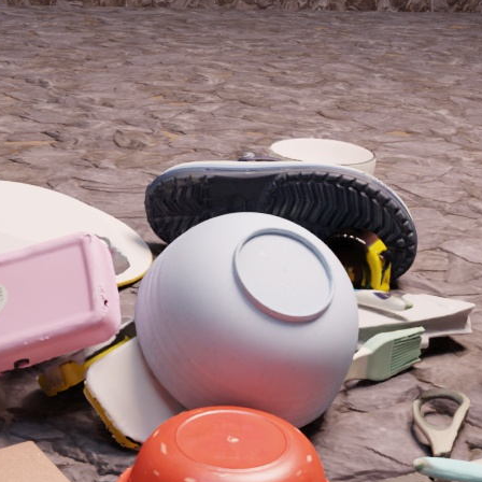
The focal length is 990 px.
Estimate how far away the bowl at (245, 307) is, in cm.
62.4
